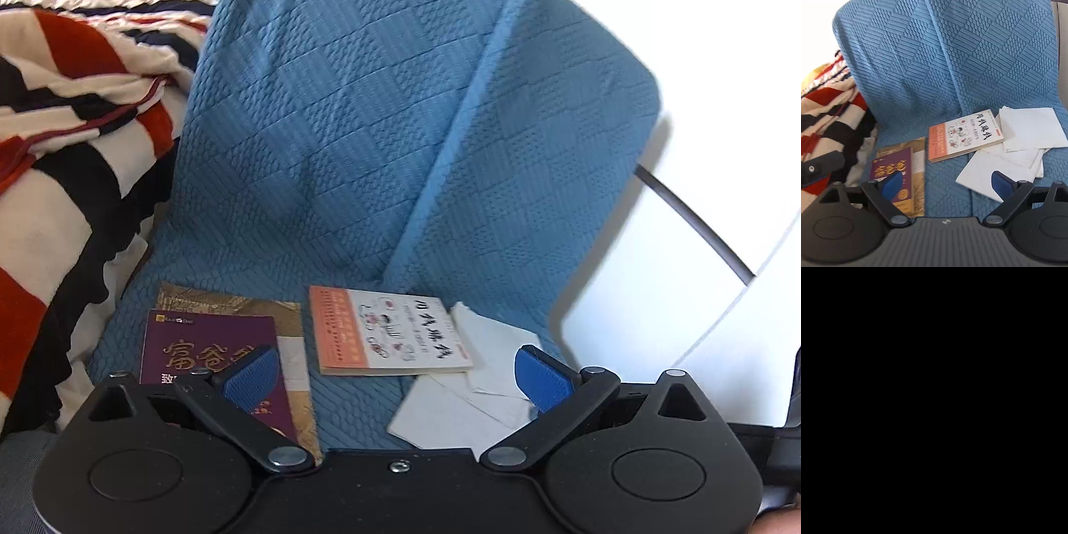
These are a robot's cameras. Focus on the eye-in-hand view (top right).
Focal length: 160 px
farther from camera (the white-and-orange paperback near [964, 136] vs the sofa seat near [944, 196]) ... the white-and-orange paperback
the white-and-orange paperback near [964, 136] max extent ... 21.6 cm
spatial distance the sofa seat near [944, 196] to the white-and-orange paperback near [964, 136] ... 18.5 cm
